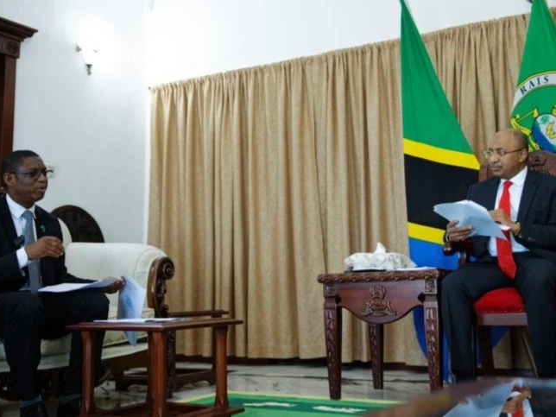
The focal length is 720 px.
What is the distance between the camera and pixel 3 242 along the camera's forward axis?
302cm

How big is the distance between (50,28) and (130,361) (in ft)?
8.82

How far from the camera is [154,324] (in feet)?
7.75

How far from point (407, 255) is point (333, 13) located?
1752 mm

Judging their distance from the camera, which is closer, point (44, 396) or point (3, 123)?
point (44, 396)

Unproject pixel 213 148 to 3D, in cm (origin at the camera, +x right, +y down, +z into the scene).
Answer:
(-47, -44, 530)

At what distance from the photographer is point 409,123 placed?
3942 mm

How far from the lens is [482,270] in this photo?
3034 mm

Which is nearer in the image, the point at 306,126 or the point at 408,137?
the point at 408,137

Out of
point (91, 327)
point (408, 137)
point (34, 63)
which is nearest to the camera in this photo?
point (91, 327)

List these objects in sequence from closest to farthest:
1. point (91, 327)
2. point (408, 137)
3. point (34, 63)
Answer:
point (91, 327) → point (408, 137) → point (34, 63)

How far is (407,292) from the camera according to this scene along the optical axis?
310 cm

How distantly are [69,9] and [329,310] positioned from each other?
3136mm

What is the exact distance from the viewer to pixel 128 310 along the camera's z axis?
293cm

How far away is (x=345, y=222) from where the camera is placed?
4.57 meters

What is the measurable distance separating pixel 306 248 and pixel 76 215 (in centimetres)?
160

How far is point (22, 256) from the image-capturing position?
9.47 feet

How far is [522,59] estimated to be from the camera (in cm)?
369

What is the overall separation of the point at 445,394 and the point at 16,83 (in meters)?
4.01

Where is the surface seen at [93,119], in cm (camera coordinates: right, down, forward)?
(-134, -65, 529)

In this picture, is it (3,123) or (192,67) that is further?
(192,67)

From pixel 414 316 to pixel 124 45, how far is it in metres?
3.25

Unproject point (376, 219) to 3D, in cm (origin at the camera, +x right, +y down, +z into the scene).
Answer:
(62, 7, 448)
